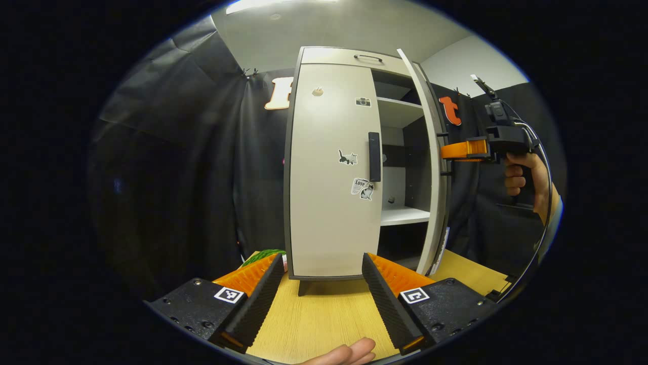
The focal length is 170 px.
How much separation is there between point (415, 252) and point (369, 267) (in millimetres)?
580

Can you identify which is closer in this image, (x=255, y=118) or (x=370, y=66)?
(x=370, y=66)

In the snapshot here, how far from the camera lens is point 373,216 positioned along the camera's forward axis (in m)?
0.423

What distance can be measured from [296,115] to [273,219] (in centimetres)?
65.7

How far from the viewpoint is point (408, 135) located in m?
0.650

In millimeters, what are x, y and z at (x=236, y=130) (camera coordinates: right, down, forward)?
(-505, -360, 791)

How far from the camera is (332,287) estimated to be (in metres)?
0.534

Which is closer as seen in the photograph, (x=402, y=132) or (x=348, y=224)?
(x=348, y=224)

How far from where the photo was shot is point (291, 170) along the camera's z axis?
405 mm

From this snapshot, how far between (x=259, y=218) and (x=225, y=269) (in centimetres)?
40.4

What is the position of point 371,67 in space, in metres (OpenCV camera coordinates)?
(0.173, -0.486, 0.421)

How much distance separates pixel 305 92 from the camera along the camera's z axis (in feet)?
1.326

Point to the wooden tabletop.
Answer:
(324, 320)

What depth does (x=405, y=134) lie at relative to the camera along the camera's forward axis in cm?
68.1

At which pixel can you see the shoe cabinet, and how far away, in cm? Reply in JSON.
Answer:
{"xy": [334, 173], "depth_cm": 41.1}

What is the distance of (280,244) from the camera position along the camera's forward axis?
0.873m

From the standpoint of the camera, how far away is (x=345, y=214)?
1.369ft

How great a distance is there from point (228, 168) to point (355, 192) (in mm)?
701

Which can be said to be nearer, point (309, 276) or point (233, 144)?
point (309, 276)
